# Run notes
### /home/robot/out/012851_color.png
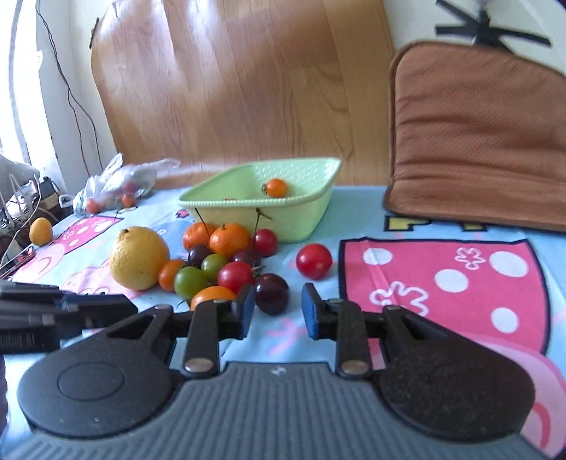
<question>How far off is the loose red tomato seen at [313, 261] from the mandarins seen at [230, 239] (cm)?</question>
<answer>6.6 centimetres</answer>
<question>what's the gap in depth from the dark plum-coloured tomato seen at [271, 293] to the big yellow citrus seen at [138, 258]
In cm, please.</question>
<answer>3.3 centimetres</answer>
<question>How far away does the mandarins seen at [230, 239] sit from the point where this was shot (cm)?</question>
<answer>19.4 centimetres</answer>
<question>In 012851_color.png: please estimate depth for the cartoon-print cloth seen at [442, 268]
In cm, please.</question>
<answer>15.0 centimetres</answer>
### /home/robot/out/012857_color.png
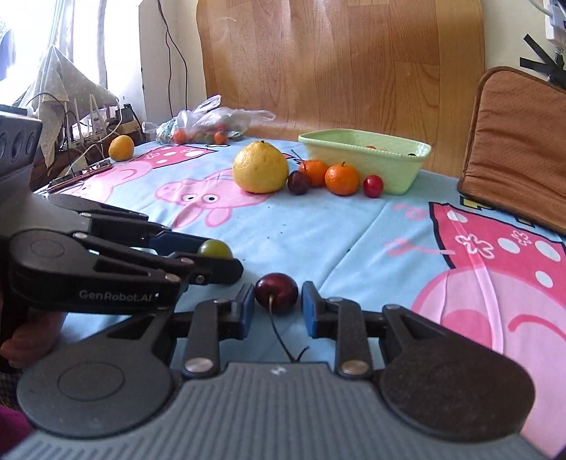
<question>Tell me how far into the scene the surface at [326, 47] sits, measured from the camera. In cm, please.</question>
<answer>36.9 centimetres</answer>
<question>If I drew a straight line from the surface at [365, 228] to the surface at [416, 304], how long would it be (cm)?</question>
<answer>7.9 centimetres</answer>
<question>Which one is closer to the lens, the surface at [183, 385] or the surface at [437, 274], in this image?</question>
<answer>the surface at [183, 385]</answer>
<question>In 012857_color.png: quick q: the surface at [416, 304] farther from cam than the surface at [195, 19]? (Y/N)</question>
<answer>N</answer>
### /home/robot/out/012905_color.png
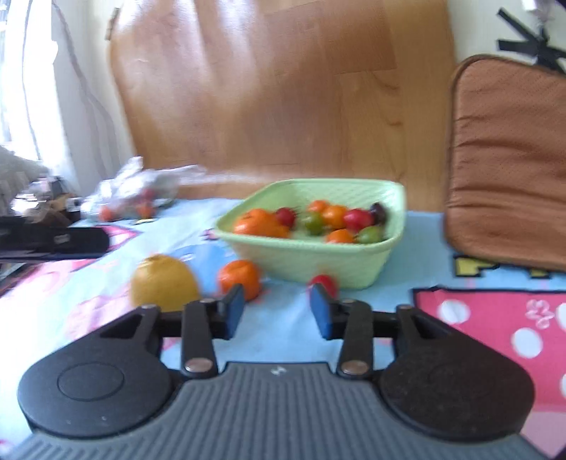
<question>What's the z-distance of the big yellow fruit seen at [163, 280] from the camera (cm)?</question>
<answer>14.6 centimetres</answer>
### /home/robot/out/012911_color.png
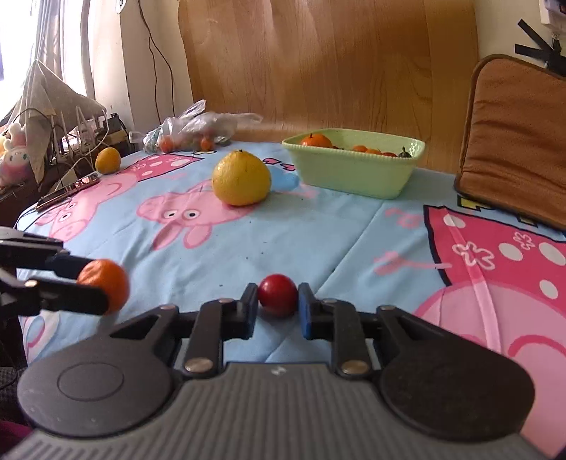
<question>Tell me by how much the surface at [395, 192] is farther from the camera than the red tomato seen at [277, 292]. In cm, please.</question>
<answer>10.8 centimetres</answer>
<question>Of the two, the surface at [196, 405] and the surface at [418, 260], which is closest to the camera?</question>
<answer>the surface at [196, 405]</answer>
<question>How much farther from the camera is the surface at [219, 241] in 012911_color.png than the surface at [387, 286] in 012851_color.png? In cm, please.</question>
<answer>4.0 centimetres</answer>
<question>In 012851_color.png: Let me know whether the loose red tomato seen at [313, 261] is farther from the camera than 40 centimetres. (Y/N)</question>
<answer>N</answer>
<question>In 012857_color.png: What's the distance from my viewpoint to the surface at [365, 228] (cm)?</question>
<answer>18.8 centimetres</answer>
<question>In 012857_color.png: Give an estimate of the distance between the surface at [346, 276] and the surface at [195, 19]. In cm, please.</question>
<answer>70.0 centimetres</answer>
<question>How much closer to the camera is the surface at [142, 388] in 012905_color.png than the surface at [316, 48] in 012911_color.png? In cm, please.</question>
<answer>31.1 centimetres</answer>
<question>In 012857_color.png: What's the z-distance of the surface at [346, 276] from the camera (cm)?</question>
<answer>14.5 centimetres</answer>
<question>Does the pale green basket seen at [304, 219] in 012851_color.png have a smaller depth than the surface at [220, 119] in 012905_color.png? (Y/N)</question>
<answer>Y</answer>
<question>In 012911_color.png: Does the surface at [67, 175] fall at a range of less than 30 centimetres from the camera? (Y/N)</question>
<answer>N</answer>
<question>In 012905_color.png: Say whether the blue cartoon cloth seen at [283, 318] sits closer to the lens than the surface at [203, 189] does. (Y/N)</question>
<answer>Y</answer>
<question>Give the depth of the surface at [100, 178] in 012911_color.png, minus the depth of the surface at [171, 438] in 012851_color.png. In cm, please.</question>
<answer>35.3 centimetres</answer>
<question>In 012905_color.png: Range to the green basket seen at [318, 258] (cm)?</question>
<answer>15.8 centimetres</answer>
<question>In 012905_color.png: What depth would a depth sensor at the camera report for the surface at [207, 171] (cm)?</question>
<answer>42.8 centimetres</answer>
